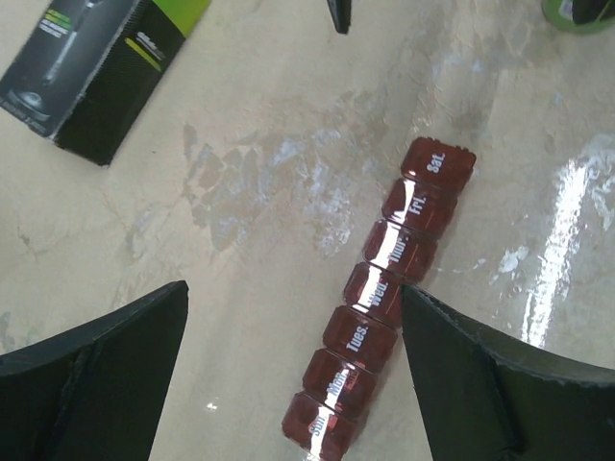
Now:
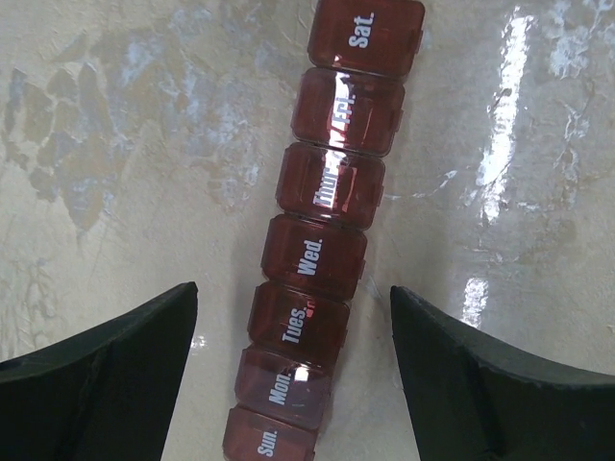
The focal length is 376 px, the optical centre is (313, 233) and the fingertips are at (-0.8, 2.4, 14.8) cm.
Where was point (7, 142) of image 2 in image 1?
[185, 185]
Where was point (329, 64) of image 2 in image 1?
[412, 178]
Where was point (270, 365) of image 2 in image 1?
[333, 364]
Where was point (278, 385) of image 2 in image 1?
[335, 380]
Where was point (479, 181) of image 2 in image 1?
[501, 270]
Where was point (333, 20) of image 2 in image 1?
[419, 153]
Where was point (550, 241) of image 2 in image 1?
[547, 320]
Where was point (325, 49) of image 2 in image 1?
[411, 168]
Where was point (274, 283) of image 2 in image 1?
[349, 307]
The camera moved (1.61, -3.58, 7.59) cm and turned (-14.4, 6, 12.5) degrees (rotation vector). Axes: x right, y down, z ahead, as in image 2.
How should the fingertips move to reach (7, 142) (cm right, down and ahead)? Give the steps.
Same point in image 1: (185, 185)
Lens distortion: small
Corrected for the turn = (185, 185) rotated by (14.4, -6, -12.5) degrees = (111, 117)
Shift in x = 111 − 7 = 104 px
Pixels from centre = 111 − 313 = -202 px
Depth = (focal length × move right − pixels from centre × move ahead) ÷ shift = (376 × 1.61 − (-202) × 7.59) ÷ 104 = (605.36 − (-1533.18)) ÷ 104 = 2138.54 ÷ 104 = 20.6 cm
Right of the camera ≈ -17.0 cm
Down from the camera ≈ -5.1 cm
Offset = (right, down, depth) − fingertips = (-17.0, -5.1, 20.6) − (-0.8, 2.4, 14.8) = (-16.2, -7.5, 5.8) cm
Between the fingers? no
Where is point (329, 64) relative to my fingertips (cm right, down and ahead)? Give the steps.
Same point in image 1: (412, 178)
Lens distortion: small
Corrected for the turn = (412, 178) rotated by (14.4, -6, -12.5) degrees = (351, 61)
Shift in x = 351 − 329 = 22 px
Pixels from centre = 351 − 313 = 38 px
Depth = (focal length × move right − pixels from centre × move ahead) ÷ shift = (376 × 1.61 − 38 × 7.59) ÷ 22 = (605.36 − 288.42) ÷ 22 = 316.94 ÷ 22 = 14.4 cm
Right of the camera = (x − centre x) × depth ÷ focal length = (329 − 313) × 14.4 ÷ 376 = 0.6 cm
Down from the camera = (y − centre y) × depth ÷ focal length = (64 − 233) × 14.4 ÷ 376 = -6.5 cm
Offset = (right, down, depth) − fingertips = (0.6, -6.5, 14.4) − (-0.8, 2.4, 14.8) = (1.4, -8.9, -0.4) cm
Between the fingers? no
